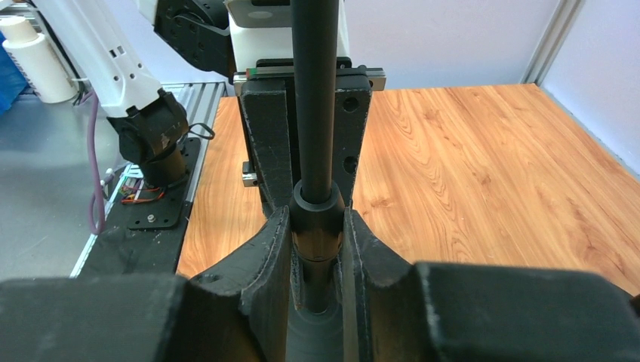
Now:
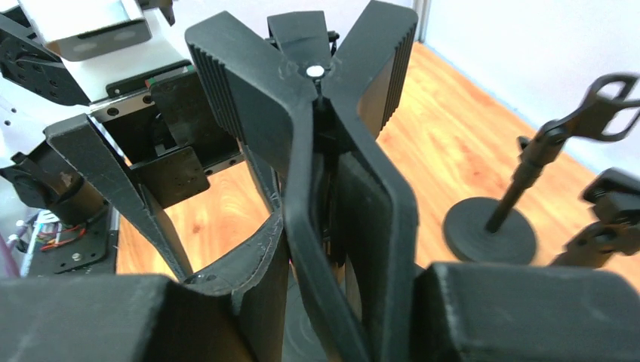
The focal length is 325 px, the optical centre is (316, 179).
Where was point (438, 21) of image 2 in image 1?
[566, 66]
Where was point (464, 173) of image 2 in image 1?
[575, 243]
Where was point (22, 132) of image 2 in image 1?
[140, 87]
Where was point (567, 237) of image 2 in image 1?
out of view
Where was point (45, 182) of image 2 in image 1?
[148, 139]
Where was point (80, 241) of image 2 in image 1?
[156, 204]
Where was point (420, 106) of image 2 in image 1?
[528, 154]
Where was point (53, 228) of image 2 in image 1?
[135, 184]
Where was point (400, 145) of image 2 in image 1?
[499, 192]
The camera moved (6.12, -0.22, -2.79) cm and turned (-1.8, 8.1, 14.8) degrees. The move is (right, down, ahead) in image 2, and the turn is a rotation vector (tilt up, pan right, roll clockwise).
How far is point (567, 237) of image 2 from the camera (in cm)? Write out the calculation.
Same point in image 1: out of view, so can't triangulate
Estimated depth ≈ 42.0 cm
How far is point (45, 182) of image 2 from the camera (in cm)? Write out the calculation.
Same point in image 1: (148, 139)
Lens distortion: small
Corrected for the turn = (148, 139) rotated by (1.8, -8.1, -14.8) degrees = (78, 179)
Shift in x = 78 − 45 = 33 px
Pixels from centre = 78 − 316 = -238 px
Depth = (focal length × move right − pixels from centre × move ahead) ÷ shift = (325 × 6.12 − (-238) × (-2.79)) ÷ 33 = (1989 − 664.02) ÷ 33 = 1324.98 ÷ 33 = 40.2 cm
